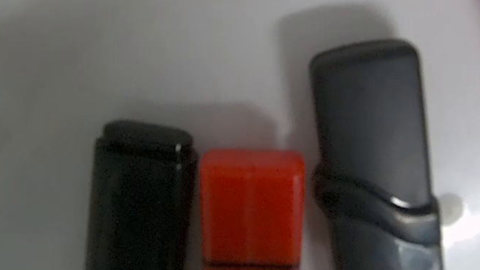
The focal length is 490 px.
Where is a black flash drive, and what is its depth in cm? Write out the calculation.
Pixel: (375, 198)
Edges: (319, 206), (432, 192)
Size in the image = √((432 − 319)² + (206 − 192)²) = 114 px
Actual size ≈ 1.9 cm
Depth = focal length × actual size / size in the image = 490 × 1.9 / 114 = 8.2 cm
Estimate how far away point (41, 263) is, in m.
0.096
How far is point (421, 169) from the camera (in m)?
0.081
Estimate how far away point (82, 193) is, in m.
0.092
